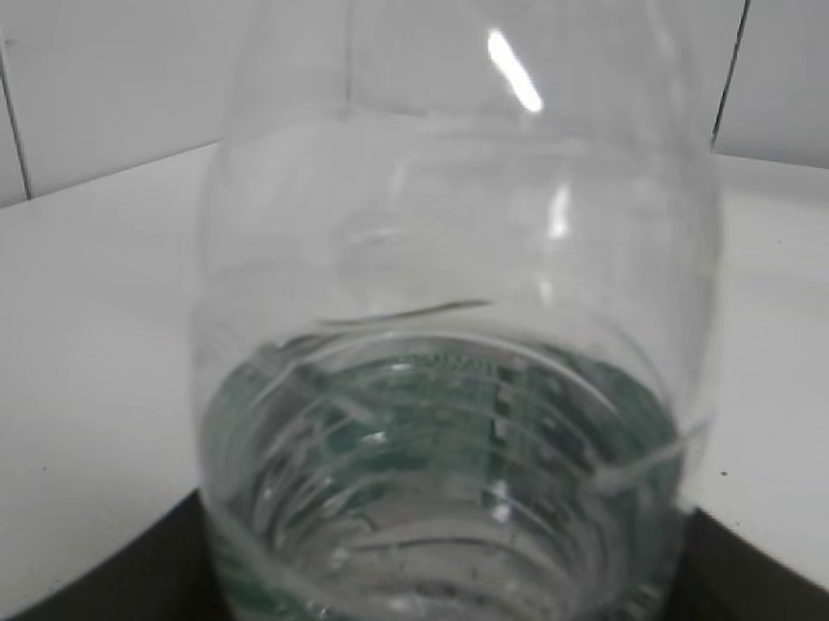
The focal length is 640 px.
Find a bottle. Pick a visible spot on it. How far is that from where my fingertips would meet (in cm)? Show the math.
Where the fingertips would meet: pixel (429, 476), depth: about 12.0 cm
Bottle: pixel (456, 313), depth: about 30.9 cm
Ahead = object depth - fingertip depth = 30.9 - 12.0 = 18.9 cm
Right of the fingertips: about 1.8 cm
Down from the fingertips: about -2.3 cm
Straight-line distance = sqrt(ahead^2 + right^2 + down^2) = sqrt(18.9^2 + 1.8^2 + (-2.3)^2) = 19.1 cm
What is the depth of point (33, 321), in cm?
27.9
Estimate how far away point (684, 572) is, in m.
0.074
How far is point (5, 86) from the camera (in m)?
0.383
